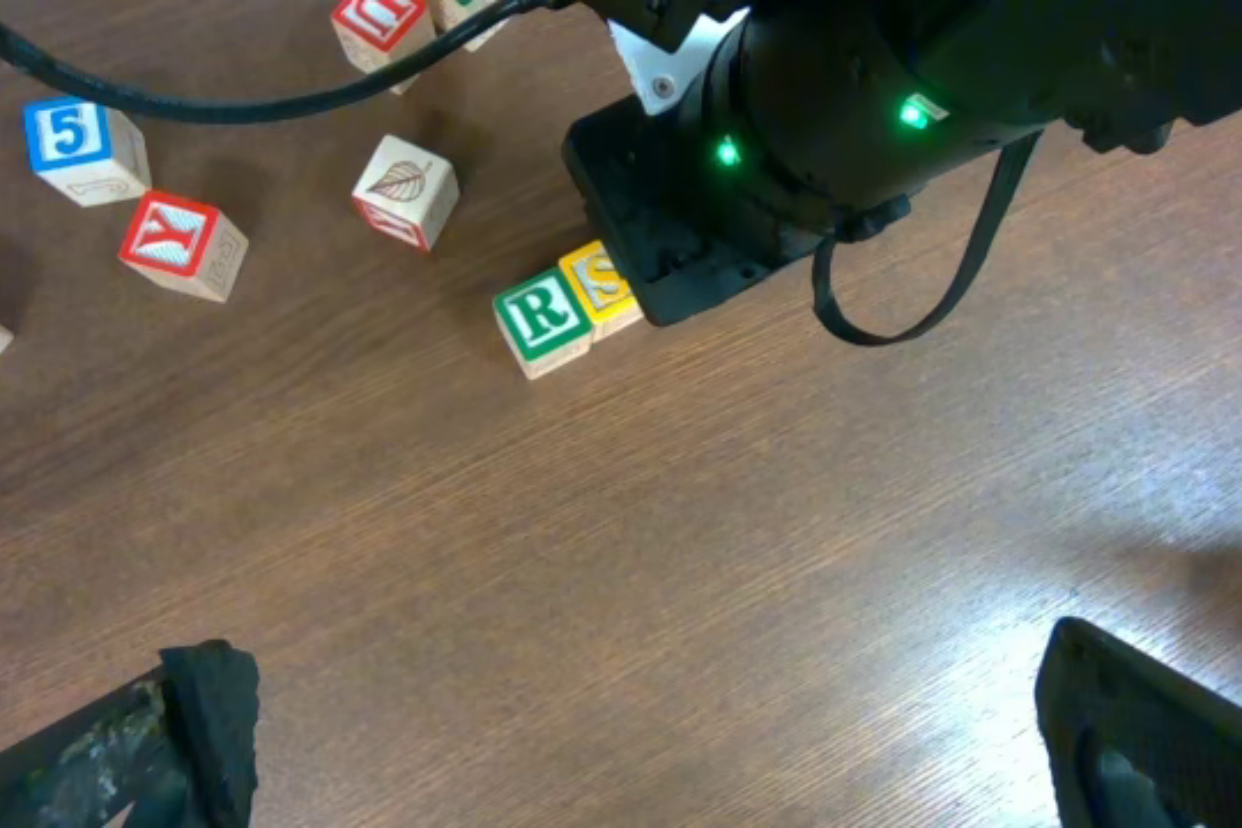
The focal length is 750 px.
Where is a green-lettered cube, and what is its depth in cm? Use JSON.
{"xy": [539, 309], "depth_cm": 29.3}
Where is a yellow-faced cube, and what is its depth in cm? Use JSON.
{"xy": [610, 307], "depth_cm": 29.6}
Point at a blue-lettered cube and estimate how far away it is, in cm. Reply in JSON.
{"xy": [83, 139], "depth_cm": 29.0}
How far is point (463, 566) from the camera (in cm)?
30.4
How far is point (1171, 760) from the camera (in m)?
0.067
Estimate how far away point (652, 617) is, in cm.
30.7
